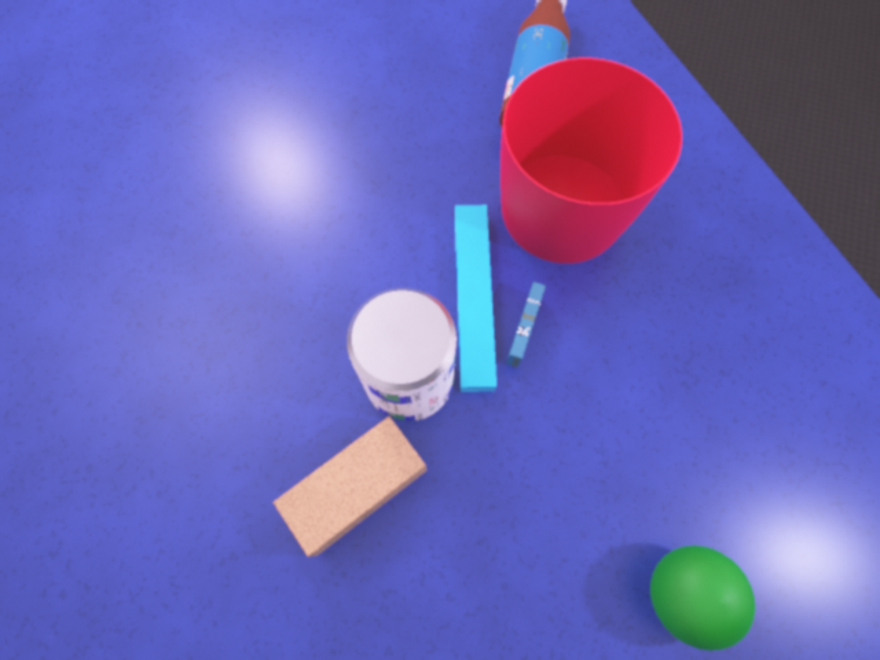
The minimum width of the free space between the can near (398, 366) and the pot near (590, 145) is 113 mm.
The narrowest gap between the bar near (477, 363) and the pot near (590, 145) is 14 mm.
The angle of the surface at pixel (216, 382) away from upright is 90 deg.
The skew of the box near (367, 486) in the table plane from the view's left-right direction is 37 deg.
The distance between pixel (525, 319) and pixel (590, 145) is 189 mm.
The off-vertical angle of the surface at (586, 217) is 3 deg.
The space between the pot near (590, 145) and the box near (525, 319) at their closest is 34 mm.
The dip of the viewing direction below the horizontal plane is 70 deg.
